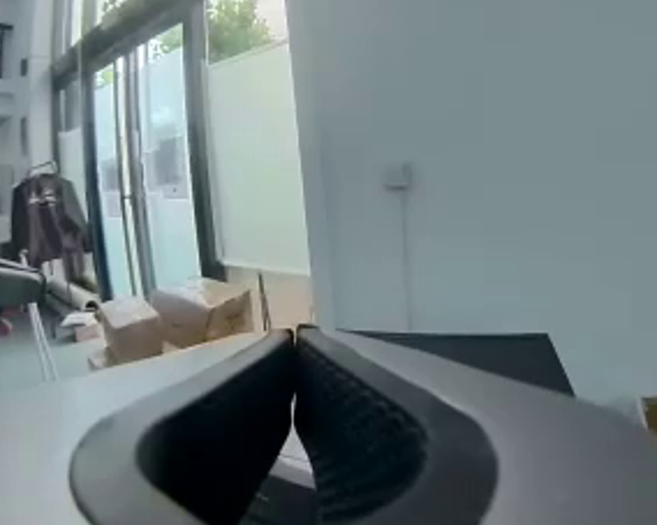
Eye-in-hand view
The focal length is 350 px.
Q1. Could you work out the distance between point (230, 234) and point (223, 95)? Answer in centimeters. Leave out the unit.
A1. 85

Q2. Which lies at the greater depth: point (341, 213) or point (230, 234)?
A2. point (230, 234)

Q3. How far off is point (408, 169) from point (308, 151)? Answer in centimeters. Leave out the unit.
A3. 39

